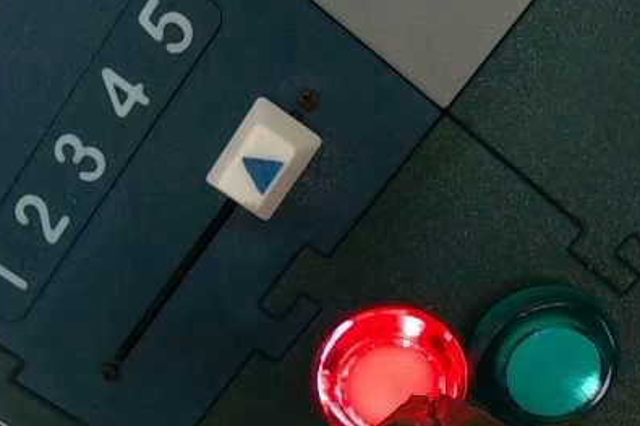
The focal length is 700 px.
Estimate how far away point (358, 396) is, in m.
0.15
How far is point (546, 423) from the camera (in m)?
0.16
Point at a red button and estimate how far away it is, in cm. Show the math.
Location: (389, 357)
Edges: (317, 391), (454, 337)
Apparent size = sqrt((454 - 317)^2 + (391 - 337)^2) = 147 px
Real size: about 3.1 cm
Depth = focal length * real size / apparent size = 700 * 3.1 / 147 = 14.8 cm
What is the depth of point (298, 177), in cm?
13.9
